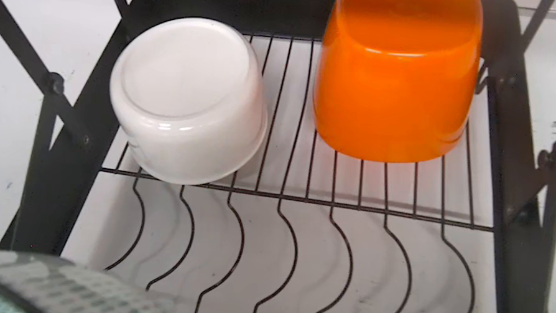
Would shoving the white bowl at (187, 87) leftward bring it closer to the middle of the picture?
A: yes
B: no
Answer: B: no
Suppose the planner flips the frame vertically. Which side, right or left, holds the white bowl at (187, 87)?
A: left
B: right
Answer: A: left
